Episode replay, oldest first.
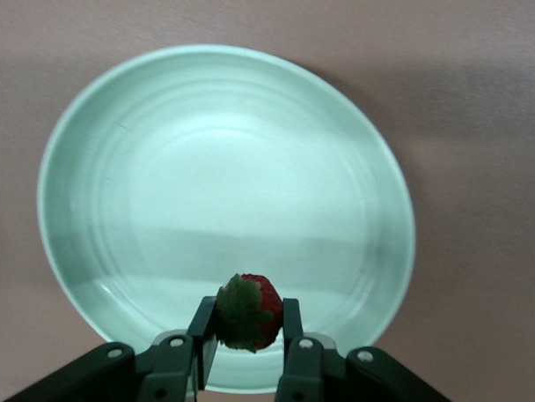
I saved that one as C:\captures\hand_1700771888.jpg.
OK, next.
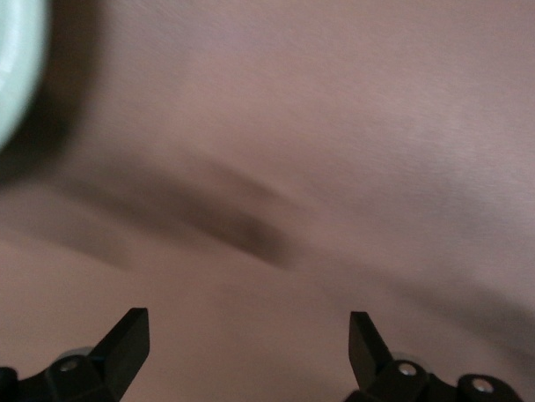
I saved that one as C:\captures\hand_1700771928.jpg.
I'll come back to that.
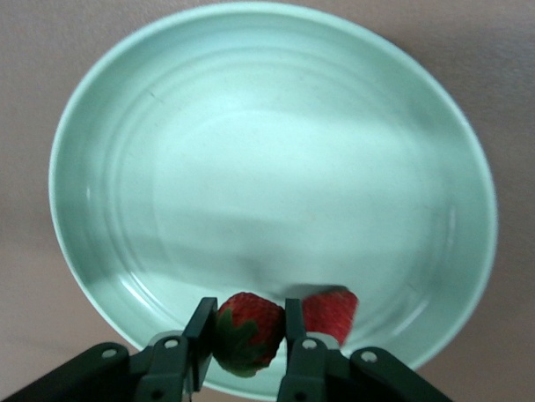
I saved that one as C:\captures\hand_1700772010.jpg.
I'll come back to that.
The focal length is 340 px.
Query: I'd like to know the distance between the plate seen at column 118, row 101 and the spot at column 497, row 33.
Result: Approx. 15.3 cm
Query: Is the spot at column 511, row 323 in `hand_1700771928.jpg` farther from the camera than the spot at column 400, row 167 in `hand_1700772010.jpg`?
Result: Yes
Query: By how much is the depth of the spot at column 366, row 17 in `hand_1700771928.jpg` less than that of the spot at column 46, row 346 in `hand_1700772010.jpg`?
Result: 10.4 cm
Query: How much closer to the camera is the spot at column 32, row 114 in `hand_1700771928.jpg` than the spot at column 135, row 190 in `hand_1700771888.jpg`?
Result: 3.6 cm
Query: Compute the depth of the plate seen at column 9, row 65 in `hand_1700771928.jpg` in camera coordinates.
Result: Approx. 14.2 cm
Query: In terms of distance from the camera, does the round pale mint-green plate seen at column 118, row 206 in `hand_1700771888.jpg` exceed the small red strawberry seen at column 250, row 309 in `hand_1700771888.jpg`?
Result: Yes
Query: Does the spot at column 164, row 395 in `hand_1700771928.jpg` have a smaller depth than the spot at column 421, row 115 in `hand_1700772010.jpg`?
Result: No
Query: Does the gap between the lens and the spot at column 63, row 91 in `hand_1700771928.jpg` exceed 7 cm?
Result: Yes
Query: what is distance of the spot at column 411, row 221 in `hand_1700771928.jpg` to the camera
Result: Approx. 18.4 cm
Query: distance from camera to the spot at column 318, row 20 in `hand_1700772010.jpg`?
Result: Approx. 11.2 cm
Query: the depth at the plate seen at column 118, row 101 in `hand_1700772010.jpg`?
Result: Approx. 14.7 cm
